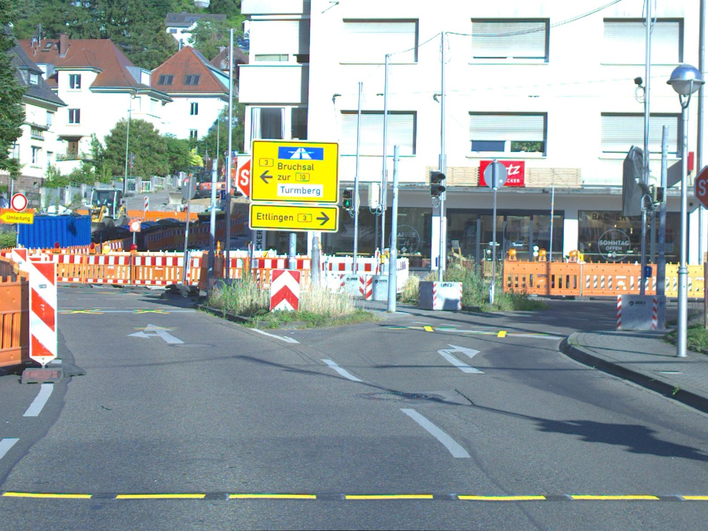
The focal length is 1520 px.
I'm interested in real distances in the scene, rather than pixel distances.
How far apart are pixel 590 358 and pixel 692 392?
511 centimetres

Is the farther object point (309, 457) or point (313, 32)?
point (313, 32)

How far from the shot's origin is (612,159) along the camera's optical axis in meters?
48.1

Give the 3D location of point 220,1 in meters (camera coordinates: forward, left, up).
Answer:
(43.56, 3.84, 7.55)

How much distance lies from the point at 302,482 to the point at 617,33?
40.5 m

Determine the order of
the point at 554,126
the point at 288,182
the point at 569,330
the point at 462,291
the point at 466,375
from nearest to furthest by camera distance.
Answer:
1. the point at 466,375
2. the point at 569,330
3. the point at 288,182
4. the point at 462,291
5. the point at 554,126

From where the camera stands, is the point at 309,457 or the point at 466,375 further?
the point at 466,375

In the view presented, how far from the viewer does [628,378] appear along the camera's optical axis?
711 inches

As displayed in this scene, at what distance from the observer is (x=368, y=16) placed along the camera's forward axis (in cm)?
4953

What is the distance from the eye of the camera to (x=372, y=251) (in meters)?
49.9

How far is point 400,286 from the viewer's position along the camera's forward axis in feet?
121

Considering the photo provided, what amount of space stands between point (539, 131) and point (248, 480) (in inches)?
1578

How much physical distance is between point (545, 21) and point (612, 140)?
4.39 m

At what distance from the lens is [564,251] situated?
46.4 meters

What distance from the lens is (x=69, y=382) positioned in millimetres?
16051

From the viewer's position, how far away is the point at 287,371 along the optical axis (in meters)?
18.1

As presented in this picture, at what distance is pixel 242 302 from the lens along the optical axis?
98.4 feet

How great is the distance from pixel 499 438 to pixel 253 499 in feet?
11.2

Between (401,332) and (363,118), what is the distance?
25.0m

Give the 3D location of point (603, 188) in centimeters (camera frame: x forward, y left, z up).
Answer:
(4673, -768, 236)

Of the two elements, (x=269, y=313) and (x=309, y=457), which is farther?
(x=269, y=313)

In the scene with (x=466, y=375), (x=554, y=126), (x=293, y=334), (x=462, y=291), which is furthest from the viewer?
(x=554, y=126)

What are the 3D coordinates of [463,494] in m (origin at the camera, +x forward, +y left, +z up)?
(9.35, -0.67, -1.40)
